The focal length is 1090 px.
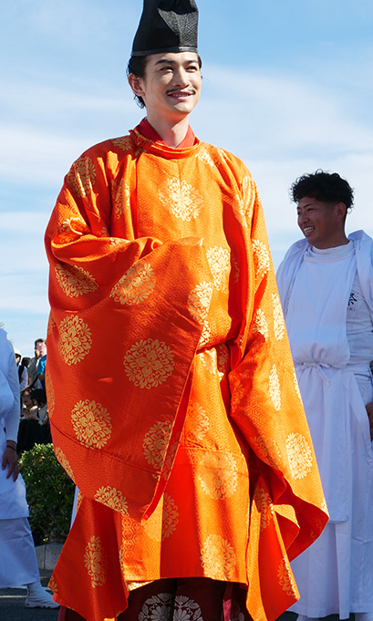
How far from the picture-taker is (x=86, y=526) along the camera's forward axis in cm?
330

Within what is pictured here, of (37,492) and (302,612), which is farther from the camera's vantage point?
(37,492)

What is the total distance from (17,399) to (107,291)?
363 cm

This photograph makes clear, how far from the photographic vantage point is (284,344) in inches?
143

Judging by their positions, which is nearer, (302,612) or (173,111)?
(173,111)

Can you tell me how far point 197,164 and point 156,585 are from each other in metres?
1.36

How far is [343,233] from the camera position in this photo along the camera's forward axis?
5.63 m

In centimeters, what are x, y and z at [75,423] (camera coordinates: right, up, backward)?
(-34, -34, -329)

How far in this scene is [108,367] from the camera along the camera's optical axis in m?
3.25

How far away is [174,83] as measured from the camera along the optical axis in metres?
3.62

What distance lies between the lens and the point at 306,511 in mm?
3544

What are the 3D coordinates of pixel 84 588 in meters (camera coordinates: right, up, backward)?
(-0.30, -0.83, -3.24)

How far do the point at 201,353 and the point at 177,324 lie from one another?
0.25 metres

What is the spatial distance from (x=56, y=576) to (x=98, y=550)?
0.16 meters

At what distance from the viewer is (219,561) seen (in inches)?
127

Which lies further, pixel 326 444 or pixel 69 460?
pixel 326 444

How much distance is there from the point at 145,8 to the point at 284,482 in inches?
64.8

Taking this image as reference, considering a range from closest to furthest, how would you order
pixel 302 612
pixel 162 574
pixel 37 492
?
pixel 162 574
pixel 302 612
pixel 37 492

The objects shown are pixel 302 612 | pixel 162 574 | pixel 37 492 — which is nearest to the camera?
pixel 162 574

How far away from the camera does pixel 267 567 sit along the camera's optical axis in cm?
338

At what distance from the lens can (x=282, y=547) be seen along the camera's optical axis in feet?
11.2

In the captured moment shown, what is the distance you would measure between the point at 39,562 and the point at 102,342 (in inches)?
251

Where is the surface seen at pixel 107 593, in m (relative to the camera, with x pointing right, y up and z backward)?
(-0.23, -0.84, -3.22)
